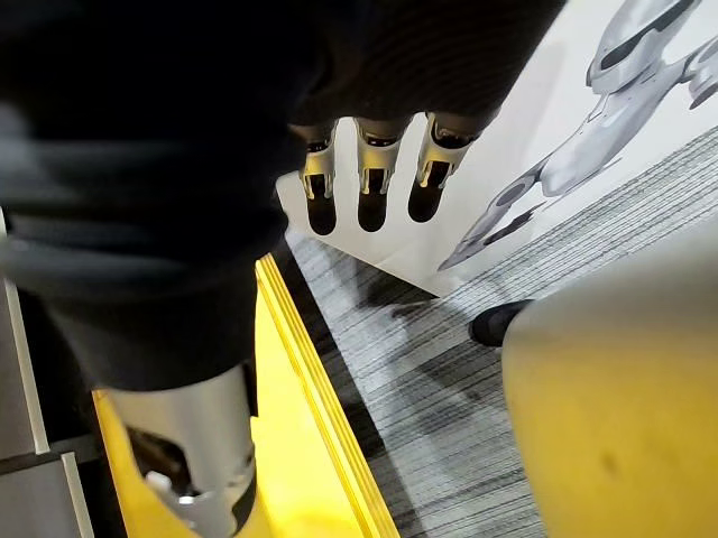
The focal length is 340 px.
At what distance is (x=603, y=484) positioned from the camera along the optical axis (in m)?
0.088

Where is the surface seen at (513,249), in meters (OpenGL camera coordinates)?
(0.240, 0.051, -0.496)

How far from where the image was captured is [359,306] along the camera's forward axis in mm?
621

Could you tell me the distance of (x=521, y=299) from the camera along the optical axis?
50.7 centimetres

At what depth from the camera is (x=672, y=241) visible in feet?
0.308

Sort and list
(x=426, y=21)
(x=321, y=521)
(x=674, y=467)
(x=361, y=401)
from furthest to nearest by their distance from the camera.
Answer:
1. (x=361, y=401)
2. (x=321, y=521)
3. (x=674, y=467)
4. (x=426, y=21)

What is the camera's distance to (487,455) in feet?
1.683

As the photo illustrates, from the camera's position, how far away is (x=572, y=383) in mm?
96

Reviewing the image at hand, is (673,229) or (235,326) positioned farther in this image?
(673,229)

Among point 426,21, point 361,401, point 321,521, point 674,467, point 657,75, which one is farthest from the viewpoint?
point 361,401

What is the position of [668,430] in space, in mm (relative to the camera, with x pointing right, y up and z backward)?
(70, -32, -73)

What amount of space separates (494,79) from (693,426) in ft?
0.269

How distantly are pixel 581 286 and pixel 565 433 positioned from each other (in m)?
0.046

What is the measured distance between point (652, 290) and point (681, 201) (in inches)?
20.19

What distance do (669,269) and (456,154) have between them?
0.220ft

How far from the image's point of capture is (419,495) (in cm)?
55.6

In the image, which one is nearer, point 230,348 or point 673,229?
point 230,348

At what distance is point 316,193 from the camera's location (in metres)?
0.142

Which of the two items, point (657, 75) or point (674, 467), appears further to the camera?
point (657, 75)

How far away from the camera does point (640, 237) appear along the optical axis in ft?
1.485

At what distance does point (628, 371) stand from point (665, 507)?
0.098 feet

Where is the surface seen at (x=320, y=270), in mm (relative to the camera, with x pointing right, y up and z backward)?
(-57, 27, -664)

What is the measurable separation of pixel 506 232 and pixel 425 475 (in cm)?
40.6
